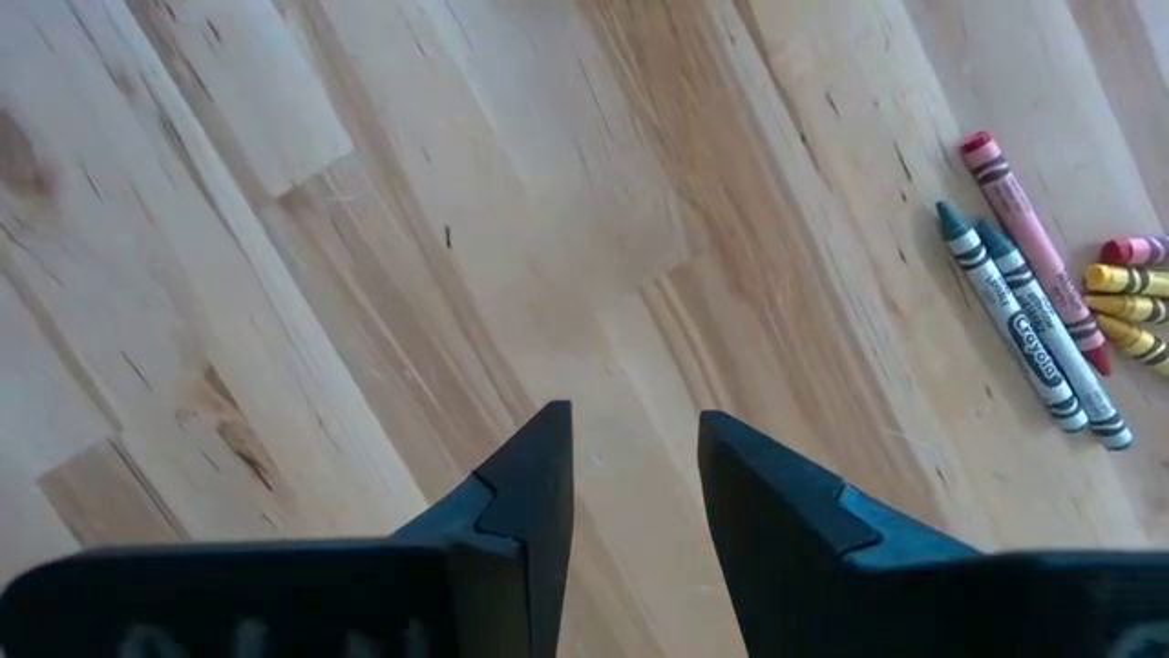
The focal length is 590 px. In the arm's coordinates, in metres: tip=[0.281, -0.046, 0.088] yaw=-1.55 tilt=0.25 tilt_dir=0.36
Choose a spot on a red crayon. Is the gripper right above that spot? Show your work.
Red crayon: at (983, 156)
Going straight down, the gripper lands at: (650, 349)
Gap right in the image ~ 0.104 m
Gap up in the image ~ 0.064 m
Image right, in the arm's axes = (cos(yaw), sin(yaw)) = (cos(-1.55), sin(-1.55)) = (0.021, -1.000)
Image up, in the arm's axes = (-sin(yaw), cos(yaw)) = (1.000, 0.021)
Move = gap right * image right + gap up * image up = 0.104 * (0.021, -1.000) + 0.064 * (1.000, 0.021) = (0.066, -0.103) m
Target = tip + move = (0.281, -0.046) + (0.066, -0.103) = (0.347, -0.149) m
Length of the move = sqrt(0.066**2 + (-0.103)**2) = 0.122 m
Lined up (within 0.02 m)? 0.122 >= 0.02, so no
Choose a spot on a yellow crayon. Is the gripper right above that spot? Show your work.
Yellow crayon: at (1105, 276)
Going straight down, the gripper lands at: (650, 349)
Gap right in the image ~ 0.147 m
Gap up in the image ~ 0.026 m
Image right, in the arm's axes = (cos(yaw), sin(yaw)) = (cos(-1.55), sin(-1.55)) = (0.021, -1.000)
Image up, in the arm's axes = (-sin(yaw), cos(yaw)) = (1.000, 0.021)
Move = gap right * image right + gap up * image up = 0.147 * (0.021, -1.000) + 0.026 * (1.000, 0.021) = (0.029, -0.146) m
Target = tip + move = (0.281, -0.046) + (0.029, -0.146) = (0.310, -0.192) m
Length of the move = sqrt(0.029**2 + (-0.146)**2) = 0.149 m
Lined up (within 0.02 m)? 0.149 >= 0.02, so no
